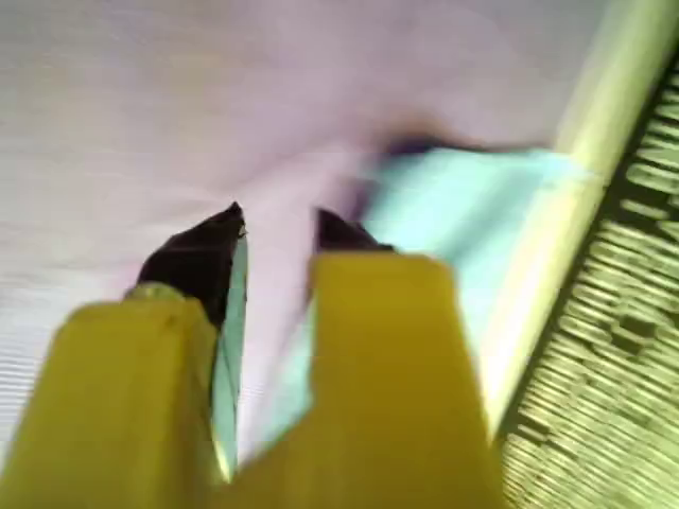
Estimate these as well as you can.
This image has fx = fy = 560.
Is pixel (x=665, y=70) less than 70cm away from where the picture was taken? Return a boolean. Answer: True
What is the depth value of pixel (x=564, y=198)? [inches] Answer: 19.7in.
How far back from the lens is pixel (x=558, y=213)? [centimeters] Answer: 50.9cm.
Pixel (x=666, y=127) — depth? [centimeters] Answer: 47.1cm.
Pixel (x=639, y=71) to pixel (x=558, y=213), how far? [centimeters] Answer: 13.4cm.
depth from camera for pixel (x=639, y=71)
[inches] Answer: 18.3in.
